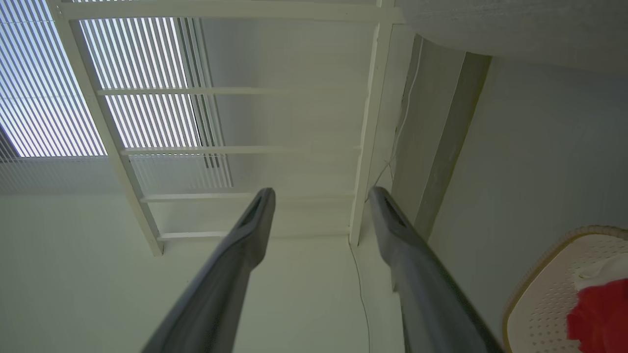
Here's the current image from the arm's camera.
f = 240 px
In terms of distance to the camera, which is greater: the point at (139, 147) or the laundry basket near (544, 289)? point at (139, 147)
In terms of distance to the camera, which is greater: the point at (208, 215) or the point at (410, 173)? point at (208, 215)
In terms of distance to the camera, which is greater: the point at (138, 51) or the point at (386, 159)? point at (386, 159)
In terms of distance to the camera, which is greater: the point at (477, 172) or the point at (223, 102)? point at (223, 102)
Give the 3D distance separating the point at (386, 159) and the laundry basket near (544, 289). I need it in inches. 28.9
